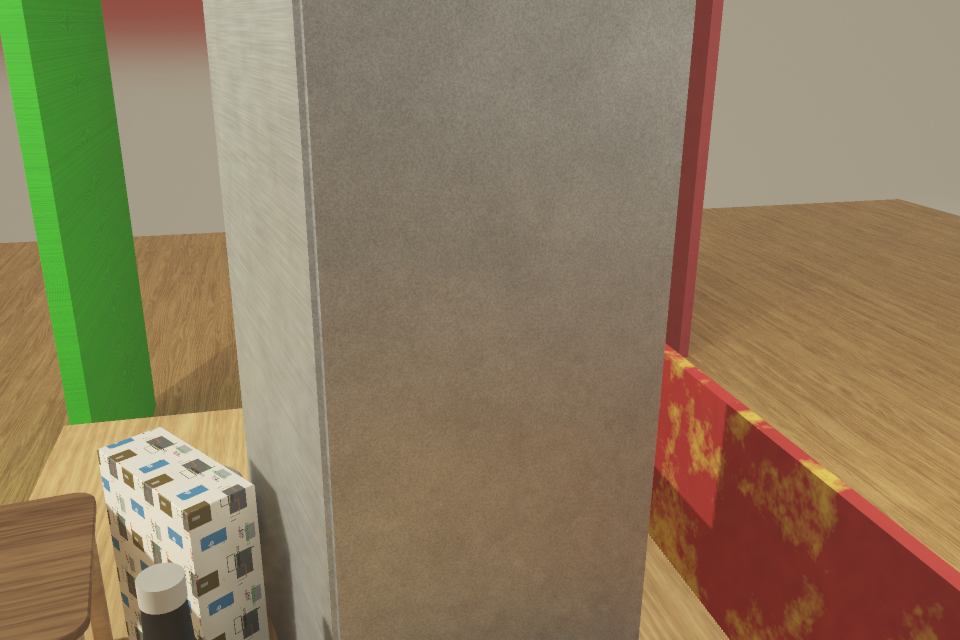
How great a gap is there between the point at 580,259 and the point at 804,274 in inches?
159.50

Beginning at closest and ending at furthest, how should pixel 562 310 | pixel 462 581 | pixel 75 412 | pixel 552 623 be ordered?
pixel 562 310, pixel 462 581, pixel 552 623, pixel 75 412

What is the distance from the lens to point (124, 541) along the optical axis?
74.2 centimetres

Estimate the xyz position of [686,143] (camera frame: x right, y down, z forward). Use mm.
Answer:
(744, -636, 2976)

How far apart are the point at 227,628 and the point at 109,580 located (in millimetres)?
269

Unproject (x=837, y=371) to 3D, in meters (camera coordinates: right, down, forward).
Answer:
(1.322, 0.190, 3.053)

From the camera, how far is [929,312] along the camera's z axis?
3696 mm

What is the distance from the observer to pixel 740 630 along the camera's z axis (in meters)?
1.072

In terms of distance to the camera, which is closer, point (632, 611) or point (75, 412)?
point (632, 611)

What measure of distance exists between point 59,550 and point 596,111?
21.48 inches

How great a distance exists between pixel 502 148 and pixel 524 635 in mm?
362

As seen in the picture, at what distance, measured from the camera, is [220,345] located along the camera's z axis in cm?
324.7

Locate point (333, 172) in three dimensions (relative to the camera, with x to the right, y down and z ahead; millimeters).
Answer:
(-79, -80, 446)

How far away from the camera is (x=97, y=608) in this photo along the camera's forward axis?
76.8 centimetres

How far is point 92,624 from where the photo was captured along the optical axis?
30.49 inches

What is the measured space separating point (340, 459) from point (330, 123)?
200 millimetres

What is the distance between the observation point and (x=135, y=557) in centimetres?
73.4

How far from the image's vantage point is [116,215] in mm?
2290

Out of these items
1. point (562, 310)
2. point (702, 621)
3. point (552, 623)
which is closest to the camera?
point (562, 310)

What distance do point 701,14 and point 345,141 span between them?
2.676 m

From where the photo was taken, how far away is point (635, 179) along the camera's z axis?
532mm

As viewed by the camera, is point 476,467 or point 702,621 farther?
point 702,621

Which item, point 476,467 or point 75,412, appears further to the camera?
point 75,412
